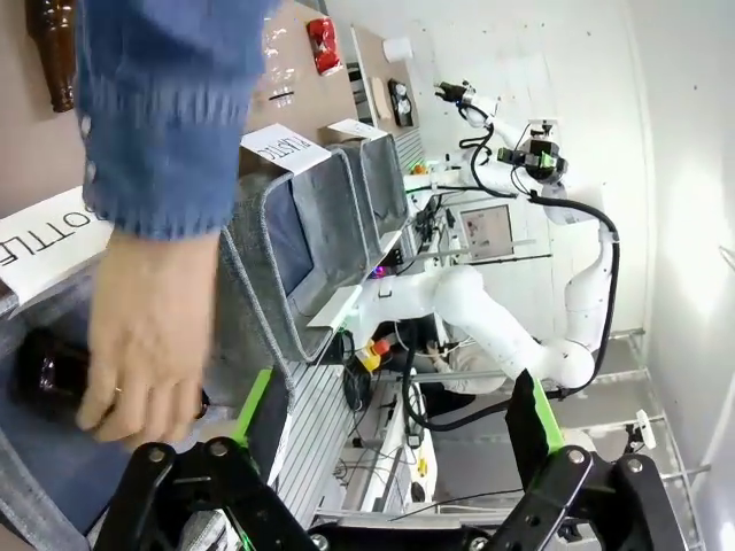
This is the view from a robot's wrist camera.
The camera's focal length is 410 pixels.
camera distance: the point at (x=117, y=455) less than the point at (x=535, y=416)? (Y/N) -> N
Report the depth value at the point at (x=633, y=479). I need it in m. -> ~0.086 m
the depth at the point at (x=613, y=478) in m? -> ~0.093 m
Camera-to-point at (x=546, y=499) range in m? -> ~0.081 m
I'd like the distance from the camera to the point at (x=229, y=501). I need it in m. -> ~0.084 m
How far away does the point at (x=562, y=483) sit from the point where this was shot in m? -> ~0.086 m
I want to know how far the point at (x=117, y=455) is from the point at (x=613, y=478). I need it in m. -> ~0.364 m
